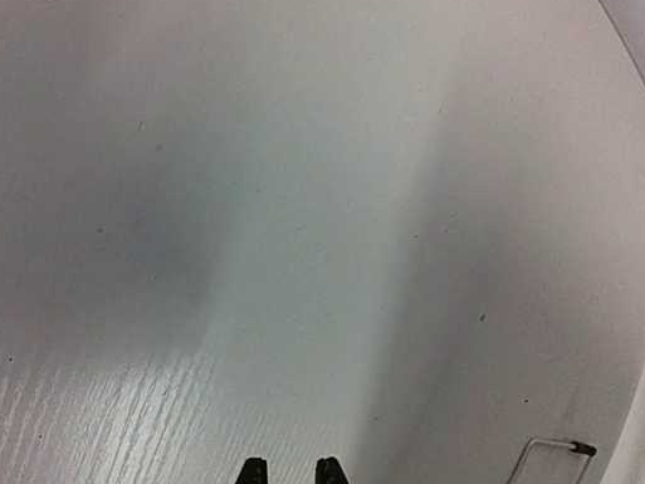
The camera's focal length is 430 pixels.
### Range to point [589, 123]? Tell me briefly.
Point [589, 123] is at a depth of 31.7 centimetres.

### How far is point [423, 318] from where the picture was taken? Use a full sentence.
As far as I can tell, point [423, 318] is 22.1 centimetres from the camera.

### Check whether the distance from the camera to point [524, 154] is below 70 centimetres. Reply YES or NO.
YES

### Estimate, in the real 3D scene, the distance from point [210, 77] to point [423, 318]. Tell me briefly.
Straight-line distance, point [210, 77] to point [423, 318]: 15.8 centimetres.

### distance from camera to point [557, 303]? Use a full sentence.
From the viewpoint of this photo, point [557, 303] is 29.3 centimetres away.

